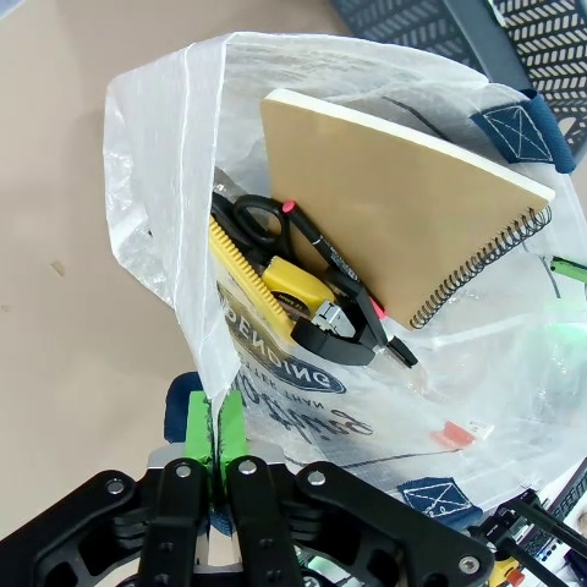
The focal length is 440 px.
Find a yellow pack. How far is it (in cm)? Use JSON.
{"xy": [291, 280], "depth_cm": 26.9}
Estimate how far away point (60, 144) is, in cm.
30.6
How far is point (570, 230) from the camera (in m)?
0.18
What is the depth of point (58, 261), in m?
0.33
